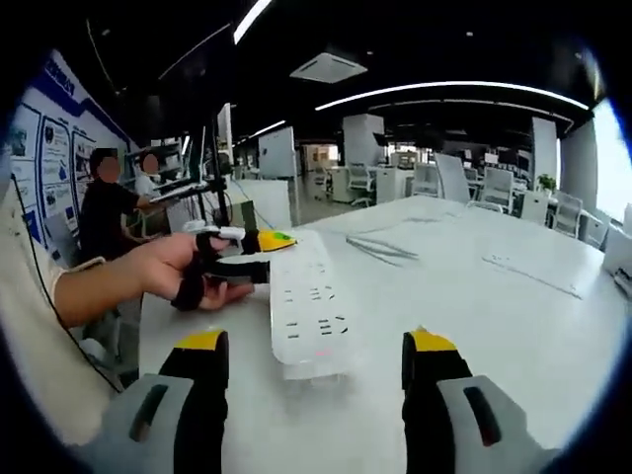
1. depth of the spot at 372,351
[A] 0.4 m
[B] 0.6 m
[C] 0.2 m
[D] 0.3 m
[C]
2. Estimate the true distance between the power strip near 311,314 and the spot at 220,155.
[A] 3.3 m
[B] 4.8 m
[A]
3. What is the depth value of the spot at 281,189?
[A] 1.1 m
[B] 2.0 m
[B]
